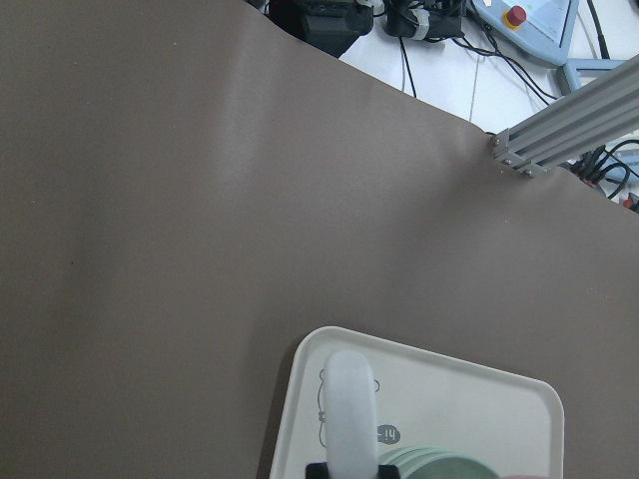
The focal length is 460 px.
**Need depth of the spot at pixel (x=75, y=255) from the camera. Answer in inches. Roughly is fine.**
It's 14 inches away.

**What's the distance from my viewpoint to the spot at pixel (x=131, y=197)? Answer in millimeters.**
Looks like 374 millimeters.

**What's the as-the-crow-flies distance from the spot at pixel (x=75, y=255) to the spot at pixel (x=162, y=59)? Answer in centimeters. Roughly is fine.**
Straight line: 19 centimeters.

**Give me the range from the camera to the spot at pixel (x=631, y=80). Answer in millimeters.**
The depth is 397 millimeters.

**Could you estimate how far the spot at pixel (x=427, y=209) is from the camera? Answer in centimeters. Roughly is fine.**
Approximately 49 centimeters.

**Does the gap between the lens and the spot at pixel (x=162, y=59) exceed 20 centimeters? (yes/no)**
yes

